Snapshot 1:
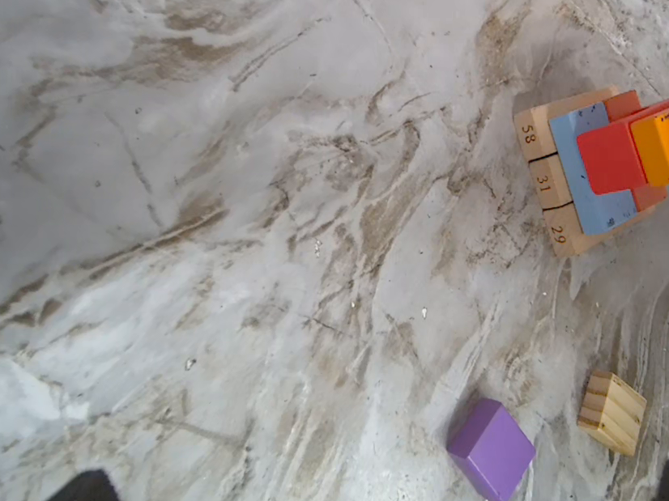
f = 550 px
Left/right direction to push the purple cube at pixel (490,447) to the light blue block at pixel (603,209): right.
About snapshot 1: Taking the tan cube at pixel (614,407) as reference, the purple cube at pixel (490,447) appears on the left side in the photo.
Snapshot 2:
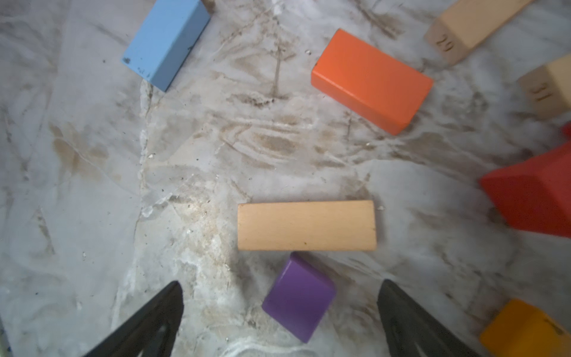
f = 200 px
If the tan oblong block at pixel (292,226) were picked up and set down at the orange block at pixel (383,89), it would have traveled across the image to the right.
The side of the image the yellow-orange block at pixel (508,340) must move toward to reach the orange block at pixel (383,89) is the left.
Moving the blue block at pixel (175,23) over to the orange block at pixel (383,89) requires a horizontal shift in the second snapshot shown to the right.
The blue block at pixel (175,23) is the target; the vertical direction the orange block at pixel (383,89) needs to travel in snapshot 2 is up.
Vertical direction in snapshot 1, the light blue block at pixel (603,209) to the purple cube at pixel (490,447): down.
